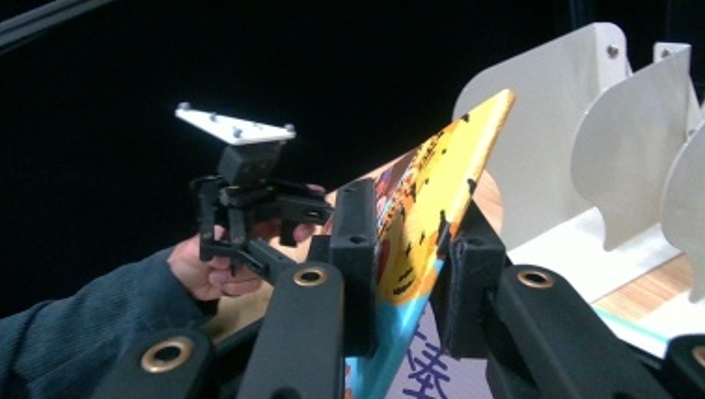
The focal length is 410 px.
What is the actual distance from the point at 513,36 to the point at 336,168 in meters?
0.724

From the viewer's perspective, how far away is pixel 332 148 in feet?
3.817

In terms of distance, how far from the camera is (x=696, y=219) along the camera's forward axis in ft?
0.736

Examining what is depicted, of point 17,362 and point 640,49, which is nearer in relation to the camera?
point 17,362

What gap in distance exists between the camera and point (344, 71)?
3.619 feet

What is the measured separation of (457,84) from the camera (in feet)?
4.142

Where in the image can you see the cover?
[422,219]

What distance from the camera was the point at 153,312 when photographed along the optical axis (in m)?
0.370

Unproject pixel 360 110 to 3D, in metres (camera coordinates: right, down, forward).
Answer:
(0.025, -0.254, 1.162)

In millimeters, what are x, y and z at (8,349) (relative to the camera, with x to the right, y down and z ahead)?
(-300, 131, 358)

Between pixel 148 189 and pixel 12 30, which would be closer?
pixel 12 30

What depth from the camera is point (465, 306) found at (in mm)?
77

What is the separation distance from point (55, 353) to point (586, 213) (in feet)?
1.650

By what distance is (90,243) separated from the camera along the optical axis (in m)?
1.021

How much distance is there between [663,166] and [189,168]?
0.983m

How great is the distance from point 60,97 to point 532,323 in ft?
3.542

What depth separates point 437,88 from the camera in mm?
1234

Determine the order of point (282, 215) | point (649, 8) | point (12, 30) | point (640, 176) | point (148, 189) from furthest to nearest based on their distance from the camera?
point (649, 8)
point (148, 189)
point (12, 30)
point (282, 215)
point (640, 176)
